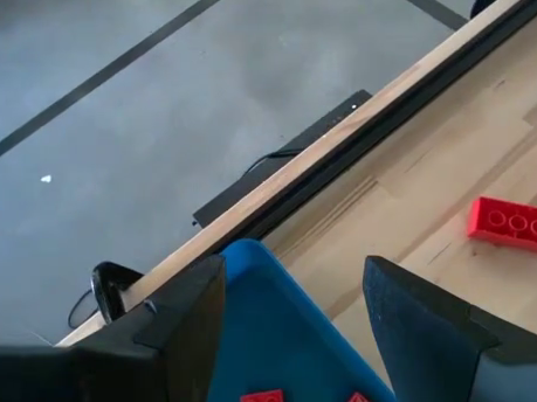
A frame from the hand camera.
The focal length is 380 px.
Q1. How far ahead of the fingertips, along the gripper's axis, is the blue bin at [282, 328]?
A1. about 17.2 cm

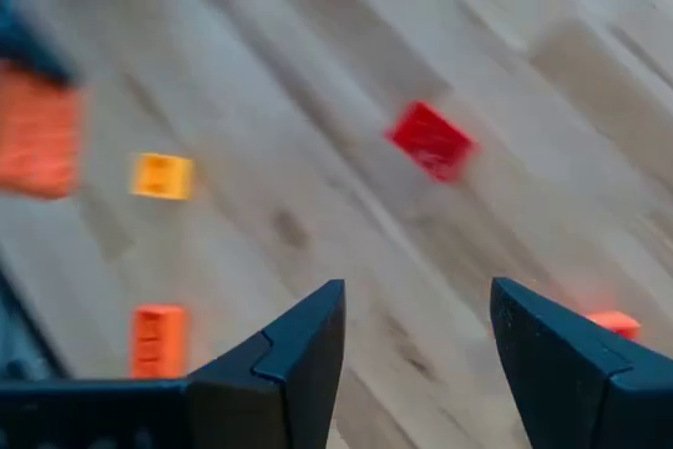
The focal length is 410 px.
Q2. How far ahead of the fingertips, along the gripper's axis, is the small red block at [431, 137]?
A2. about 15.8 cm

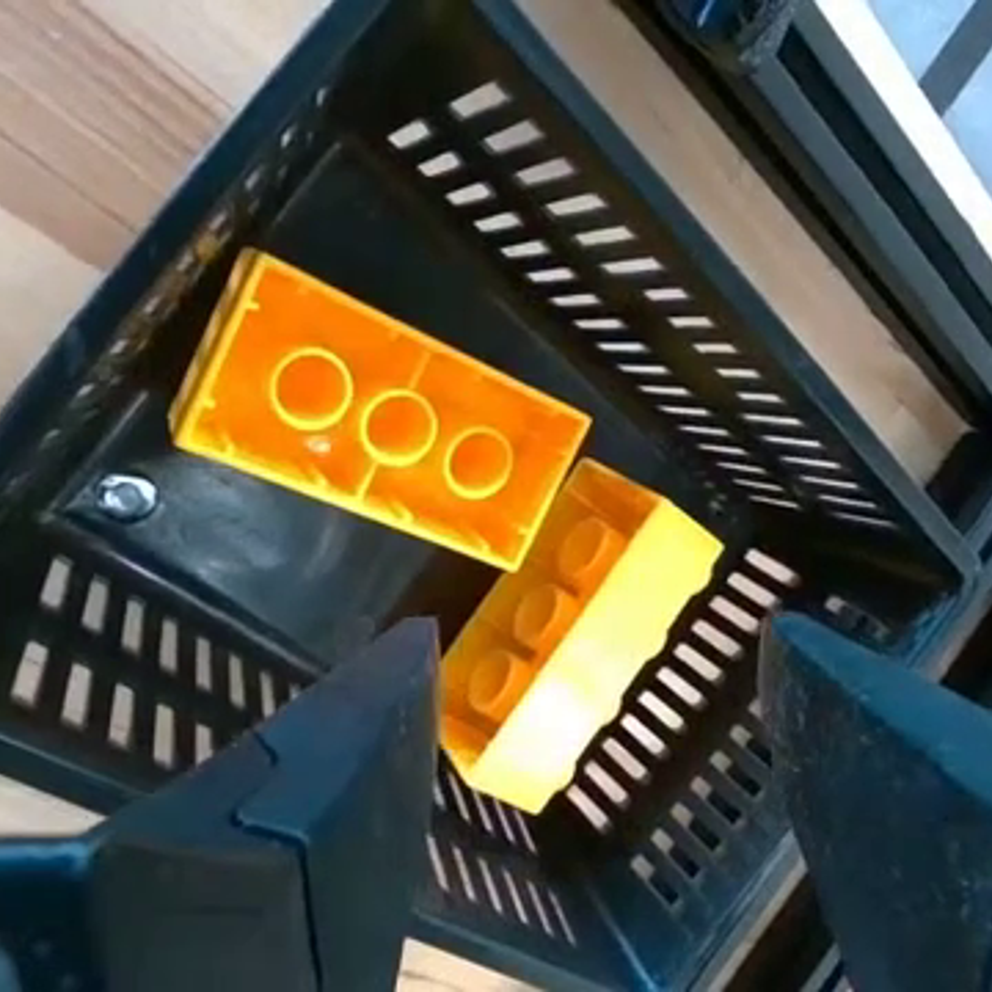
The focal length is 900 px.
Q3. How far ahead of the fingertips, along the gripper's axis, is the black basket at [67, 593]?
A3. about 3.2 cm

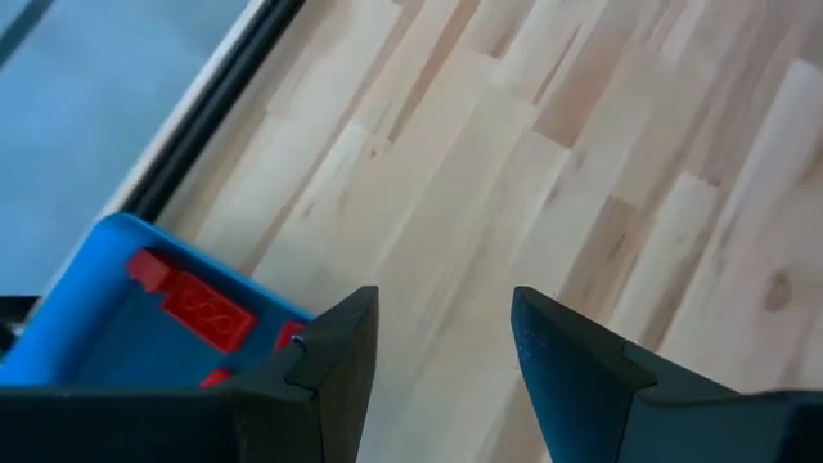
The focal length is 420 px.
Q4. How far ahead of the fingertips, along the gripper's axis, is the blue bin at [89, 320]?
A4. about 17.4 cm

